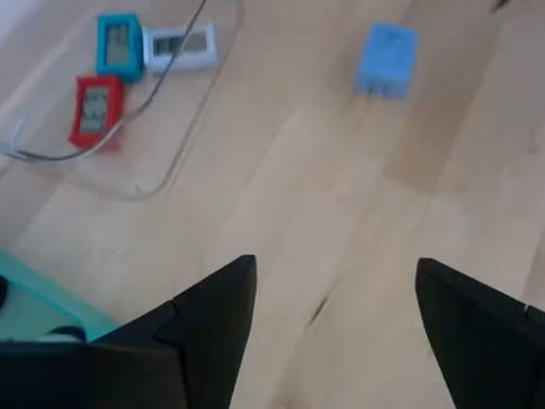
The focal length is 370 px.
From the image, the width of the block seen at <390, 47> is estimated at 2 inches.
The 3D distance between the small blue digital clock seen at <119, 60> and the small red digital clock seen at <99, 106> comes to 2 inches.
